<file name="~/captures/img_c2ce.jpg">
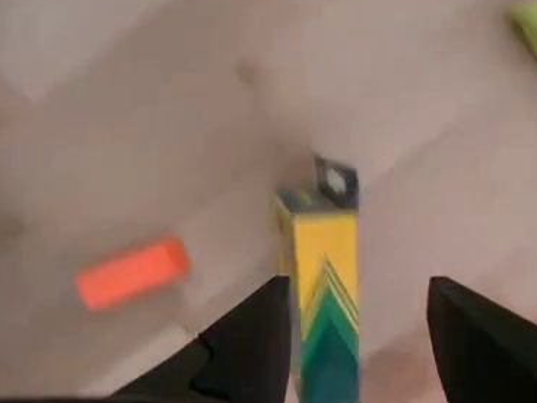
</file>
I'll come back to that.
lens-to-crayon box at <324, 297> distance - 20.9 centimeters
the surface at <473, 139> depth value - 26.8 centimeters
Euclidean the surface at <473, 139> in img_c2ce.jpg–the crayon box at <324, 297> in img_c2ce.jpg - 13.7 centimeters
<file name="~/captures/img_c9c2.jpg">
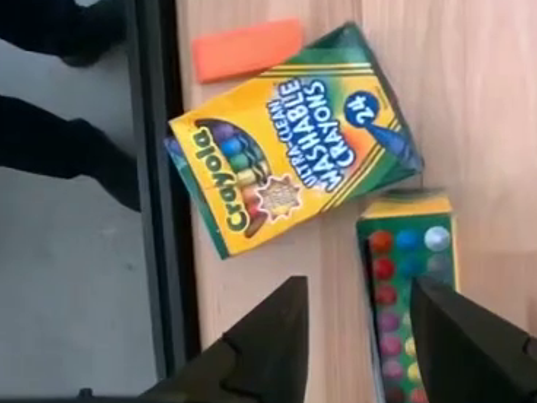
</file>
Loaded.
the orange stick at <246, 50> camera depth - 23.9 centimeters
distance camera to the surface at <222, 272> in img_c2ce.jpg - 28.1 centimeters
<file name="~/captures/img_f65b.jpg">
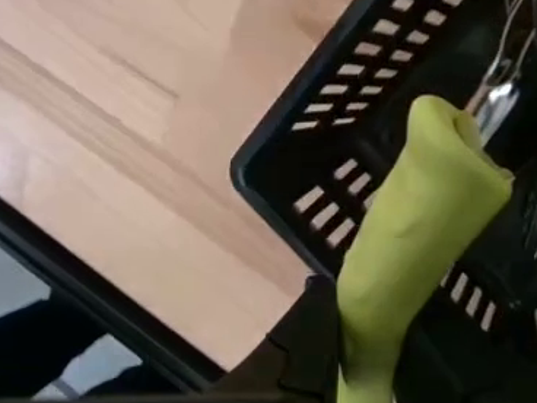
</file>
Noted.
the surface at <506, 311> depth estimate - 15.6 centimeters
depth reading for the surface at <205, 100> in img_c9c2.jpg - 25.6 centimeters
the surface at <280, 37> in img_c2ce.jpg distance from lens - 25.7 centimeters
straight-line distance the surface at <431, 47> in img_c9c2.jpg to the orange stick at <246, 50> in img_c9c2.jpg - 8.9 centimeters
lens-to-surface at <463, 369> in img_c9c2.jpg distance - 7.4 centimeters
